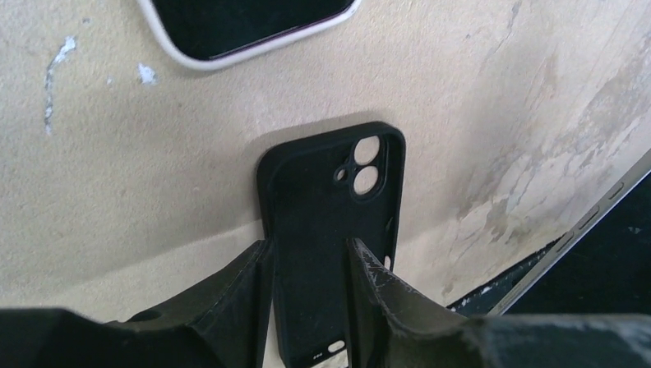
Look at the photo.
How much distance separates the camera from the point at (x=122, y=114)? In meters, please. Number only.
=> 0.116
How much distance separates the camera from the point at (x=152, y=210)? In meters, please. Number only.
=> 0.135
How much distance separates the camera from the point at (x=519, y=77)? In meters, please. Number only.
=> 0.218
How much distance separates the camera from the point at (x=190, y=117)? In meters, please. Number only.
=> 0.127
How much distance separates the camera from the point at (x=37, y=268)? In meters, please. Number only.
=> 0.123
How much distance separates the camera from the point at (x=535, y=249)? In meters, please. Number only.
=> 0.359
